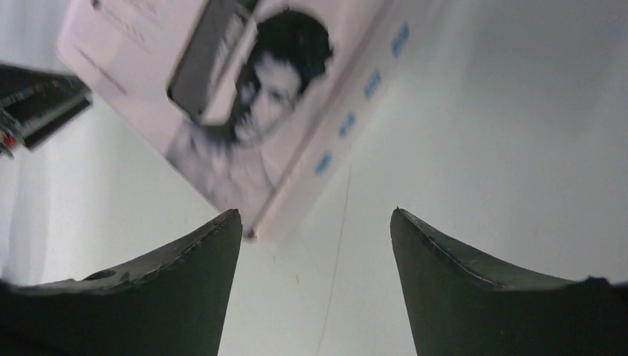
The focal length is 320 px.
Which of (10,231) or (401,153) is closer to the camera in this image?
(401,153)

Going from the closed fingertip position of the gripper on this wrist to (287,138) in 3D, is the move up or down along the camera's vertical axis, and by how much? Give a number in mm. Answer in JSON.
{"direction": "up", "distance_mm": 41}

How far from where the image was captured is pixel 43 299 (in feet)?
0.145

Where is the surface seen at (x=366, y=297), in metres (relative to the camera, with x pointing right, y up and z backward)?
(0.036, -0.086, -0.230)

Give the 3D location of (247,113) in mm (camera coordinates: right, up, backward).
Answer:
(-43, 41, -197)

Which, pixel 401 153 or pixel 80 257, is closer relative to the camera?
pixel 401 153

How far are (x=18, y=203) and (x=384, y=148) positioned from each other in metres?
0.524

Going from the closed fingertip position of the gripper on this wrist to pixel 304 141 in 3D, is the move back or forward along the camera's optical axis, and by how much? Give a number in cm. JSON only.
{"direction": "forward", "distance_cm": 3.5}

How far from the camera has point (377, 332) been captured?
227mm

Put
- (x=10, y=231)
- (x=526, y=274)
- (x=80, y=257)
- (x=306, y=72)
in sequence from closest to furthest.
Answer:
(x=526, y=274) < (x=306, y=72) < (x=80, y=257) < (x=10, y=231)

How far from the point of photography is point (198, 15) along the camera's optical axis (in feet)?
0.696

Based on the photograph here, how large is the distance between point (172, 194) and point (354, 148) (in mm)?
193

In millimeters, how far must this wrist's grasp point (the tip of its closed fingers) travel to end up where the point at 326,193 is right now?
95

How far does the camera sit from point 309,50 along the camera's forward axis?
180mm

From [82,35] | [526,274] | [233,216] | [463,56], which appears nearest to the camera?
[526,274]

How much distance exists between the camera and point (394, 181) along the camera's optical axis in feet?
0.727

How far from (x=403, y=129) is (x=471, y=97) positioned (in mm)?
46

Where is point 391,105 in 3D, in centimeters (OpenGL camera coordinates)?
(5.2, 5.1, -22.2)

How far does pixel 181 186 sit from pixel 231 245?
20.3cm

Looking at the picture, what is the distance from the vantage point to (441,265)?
0.090 metres

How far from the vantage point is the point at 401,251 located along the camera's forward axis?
13.2 centimetres

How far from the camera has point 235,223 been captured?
13.9 centimetres

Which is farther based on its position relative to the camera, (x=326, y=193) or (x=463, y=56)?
(x=326, y=193)

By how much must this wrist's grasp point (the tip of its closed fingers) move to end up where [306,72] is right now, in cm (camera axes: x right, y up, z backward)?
(-0.5, 7.8, -3.2)

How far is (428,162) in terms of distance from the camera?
21.2 centimetres

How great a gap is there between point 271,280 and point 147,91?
0.579ft

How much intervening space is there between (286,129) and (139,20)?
0.155 metres
